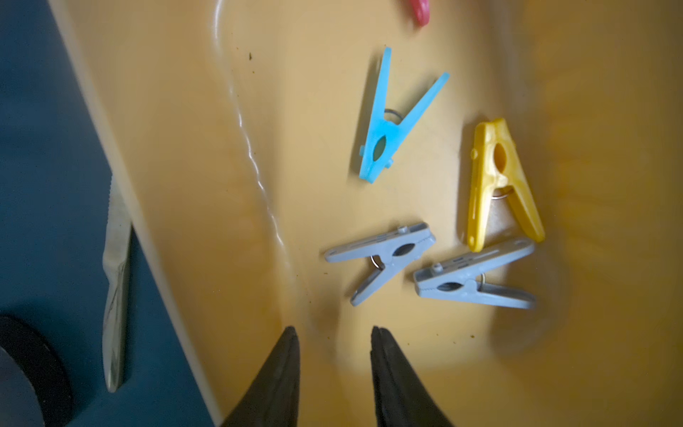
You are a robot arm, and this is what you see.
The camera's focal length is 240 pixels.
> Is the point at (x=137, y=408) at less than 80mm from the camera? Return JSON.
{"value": false}
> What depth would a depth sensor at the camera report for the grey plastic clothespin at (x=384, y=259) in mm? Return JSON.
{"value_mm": 126}
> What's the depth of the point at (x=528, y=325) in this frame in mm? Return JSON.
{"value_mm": 123}
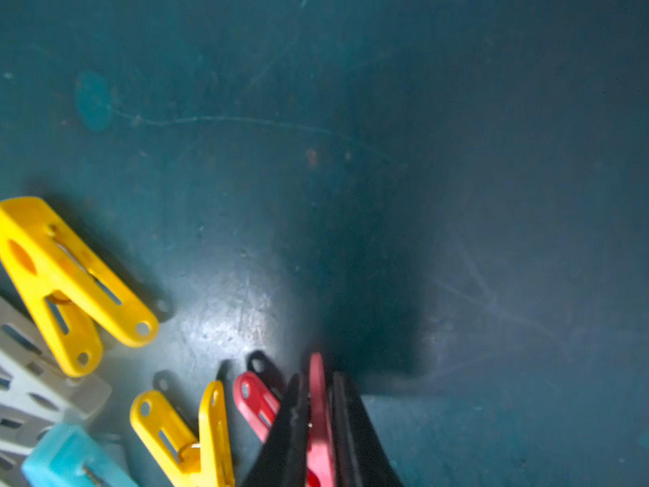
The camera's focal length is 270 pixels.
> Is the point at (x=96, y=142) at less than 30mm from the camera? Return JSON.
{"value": false}
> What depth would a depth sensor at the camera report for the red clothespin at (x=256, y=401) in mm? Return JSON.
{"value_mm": 97}
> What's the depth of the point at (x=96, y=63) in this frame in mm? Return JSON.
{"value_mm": 74}
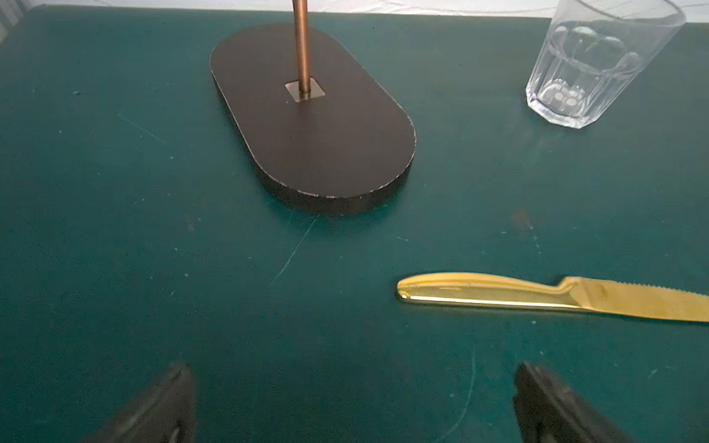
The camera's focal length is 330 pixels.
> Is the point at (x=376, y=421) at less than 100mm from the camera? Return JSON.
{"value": false}
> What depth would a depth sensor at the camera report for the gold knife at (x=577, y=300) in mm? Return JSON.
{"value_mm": 189}
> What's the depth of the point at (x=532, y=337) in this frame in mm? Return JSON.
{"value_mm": 178}
